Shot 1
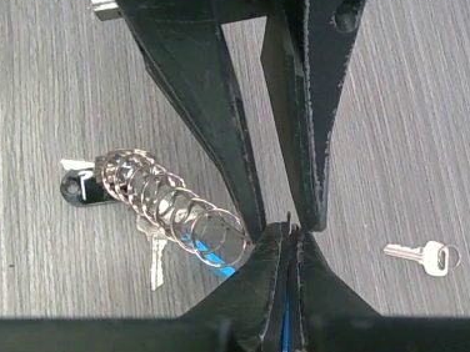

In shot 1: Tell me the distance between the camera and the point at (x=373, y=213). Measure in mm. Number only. 332
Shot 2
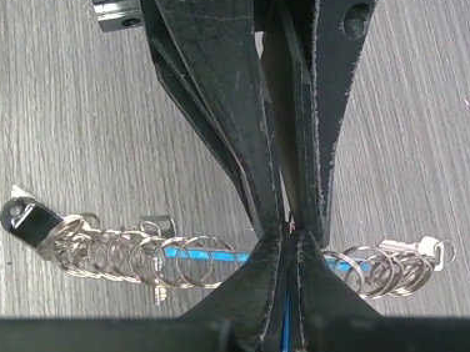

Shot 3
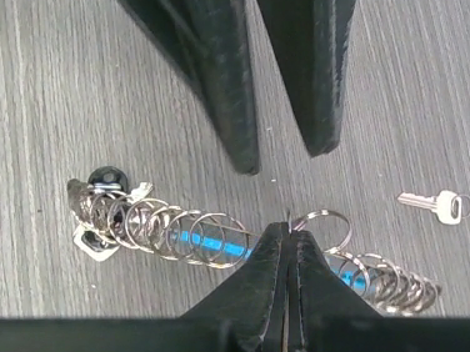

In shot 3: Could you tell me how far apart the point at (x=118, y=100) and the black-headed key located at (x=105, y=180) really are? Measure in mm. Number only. 50
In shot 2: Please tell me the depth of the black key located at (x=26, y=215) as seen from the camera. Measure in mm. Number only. 286
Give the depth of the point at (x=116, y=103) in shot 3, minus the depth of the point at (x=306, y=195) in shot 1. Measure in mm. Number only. 152
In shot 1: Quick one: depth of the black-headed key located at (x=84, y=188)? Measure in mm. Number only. 289
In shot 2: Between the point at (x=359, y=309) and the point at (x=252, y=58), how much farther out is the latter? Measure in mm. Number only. 33
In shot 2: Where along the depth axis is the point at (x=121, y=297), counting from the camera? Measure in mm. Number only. 289
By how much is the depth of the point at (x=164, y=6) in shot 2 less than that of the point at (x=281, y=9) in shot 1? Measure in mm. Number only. 24
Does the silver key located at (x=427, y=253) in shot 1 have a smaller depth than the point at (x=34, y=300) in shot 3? No.
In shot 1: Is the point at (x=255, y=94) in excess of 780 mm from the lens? No.
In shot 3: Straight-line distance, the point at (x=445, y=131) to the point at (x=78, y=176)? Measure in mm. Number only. 254
